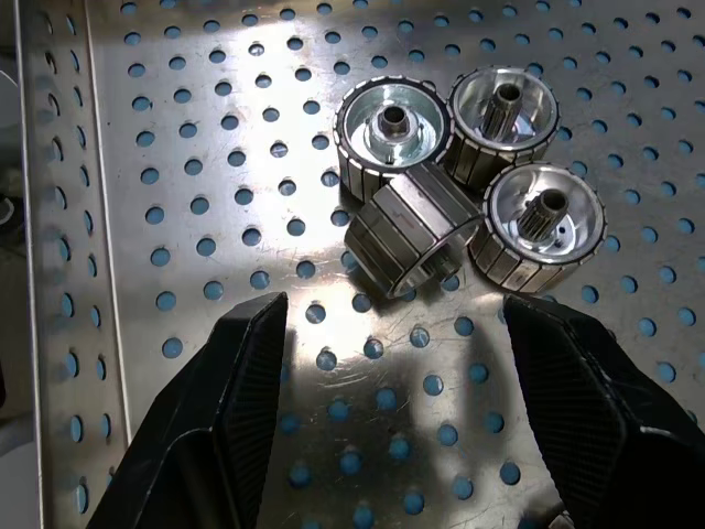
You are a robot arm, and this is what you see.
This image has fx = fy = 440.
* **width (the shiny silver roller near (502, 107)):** 3 cm
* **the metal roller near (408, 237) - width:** 3 cm
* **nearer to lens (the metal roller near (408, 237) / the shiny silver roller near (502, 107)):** The metal roller
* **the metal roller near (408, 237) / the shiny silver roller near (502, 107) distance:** 6 cm
